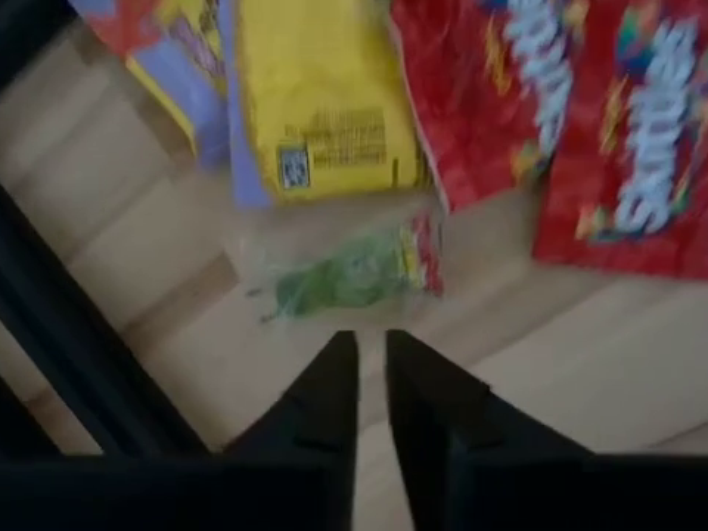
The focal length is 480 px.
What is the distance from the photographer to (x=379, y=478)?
17.5 cm

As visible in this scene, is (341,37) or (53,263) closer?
(341,37)

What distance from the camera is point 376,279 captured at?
0.16 meters

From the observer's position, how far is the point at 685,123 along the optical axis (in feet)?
0.46

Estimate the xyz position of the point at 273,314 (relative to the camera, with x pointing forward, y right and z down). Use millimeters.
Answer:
(169, -29, 18)

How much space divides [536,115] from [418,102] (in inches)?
1.34

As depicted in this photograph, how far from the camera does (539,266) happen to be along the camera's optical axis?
159mm

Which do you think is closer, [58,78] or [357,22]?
[357,22]

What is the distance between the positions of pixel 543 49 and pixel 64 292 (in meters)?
0.17

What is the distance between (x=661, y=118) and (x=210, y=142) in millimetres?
134

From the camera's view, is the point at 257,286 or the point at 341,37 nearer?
the point at 341,37

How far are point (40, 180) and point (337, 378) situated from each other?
0.503 feet

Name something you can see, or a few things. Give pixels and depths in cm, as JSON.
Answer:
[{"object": "small green packet", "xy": [347, 280], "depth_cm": 16.1}, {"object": "black frame rail", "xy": [21, 295], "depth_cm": 15.7}]

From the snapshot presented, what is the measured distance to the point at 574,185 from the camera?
0.15m

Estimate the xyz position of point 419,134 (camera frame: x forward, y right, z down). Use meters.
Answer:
(0.144, 0.019, -0.039)

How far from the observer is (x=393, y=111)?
144 mm

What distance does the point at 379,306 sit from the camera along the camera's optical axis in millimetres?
166

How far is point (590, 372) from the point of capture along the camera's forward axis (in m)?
0.16
